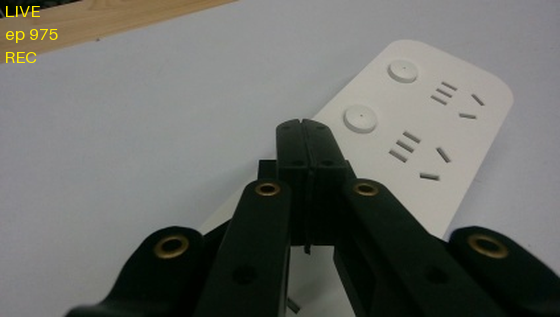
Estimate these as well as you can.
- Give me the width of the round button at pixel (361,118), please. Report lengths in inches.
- 0.6 inches.
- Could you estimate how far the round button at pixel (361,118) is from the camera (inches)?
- 5.0 inches.
